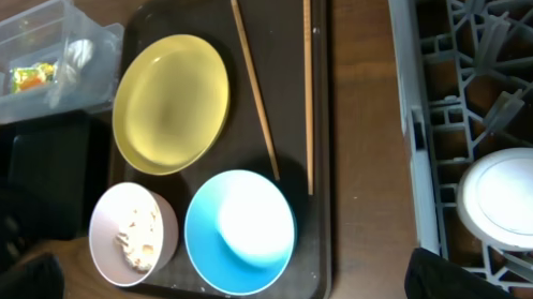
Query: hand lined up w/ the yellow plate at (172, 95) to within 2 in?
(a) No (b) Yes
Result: (a) No
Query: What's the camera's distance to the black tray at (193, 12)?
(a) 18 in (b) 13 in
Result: (a) 18 in
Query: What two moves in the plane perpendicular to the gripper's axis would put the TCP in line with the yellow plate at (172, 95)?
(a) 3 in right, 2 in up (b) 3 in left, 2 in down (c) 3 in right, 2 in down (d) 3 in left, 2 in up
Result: (b) 3 in left, 2 in down
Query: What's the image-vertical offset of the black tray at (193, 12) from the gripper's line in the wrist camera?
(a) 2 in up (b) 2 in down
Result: (a) 2 in up
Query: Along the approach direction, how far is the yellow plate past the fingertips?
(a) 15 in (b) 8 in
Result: (a) 15 in
